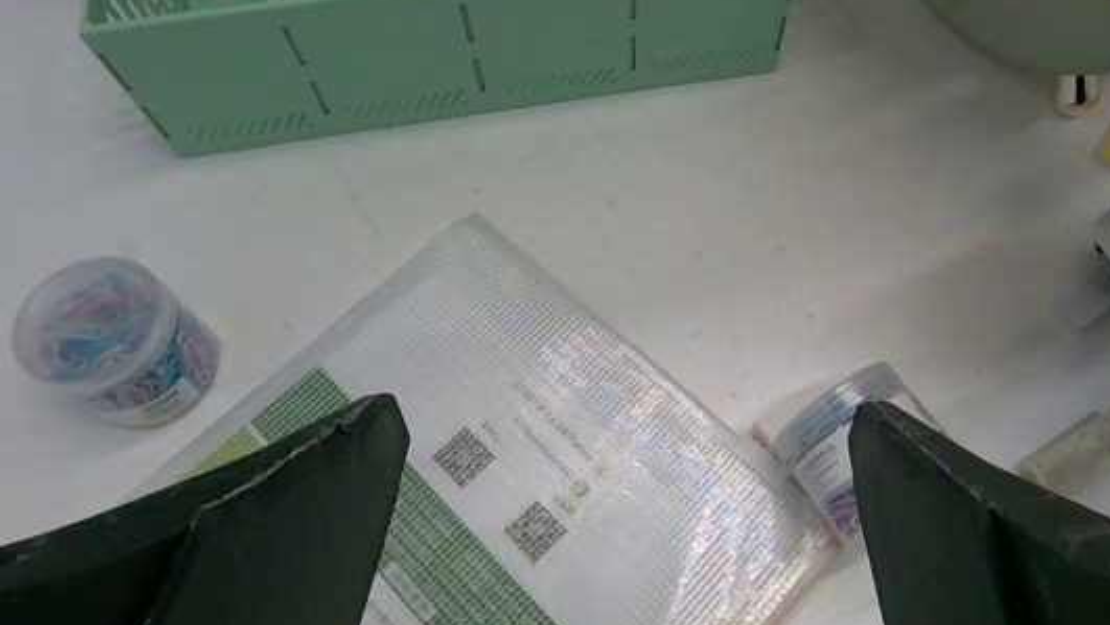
how wide the small jar seen at column 105, row 337 is?
[a] 12.5 centimeters
[b] 7.6 centimeters
Answer:
b
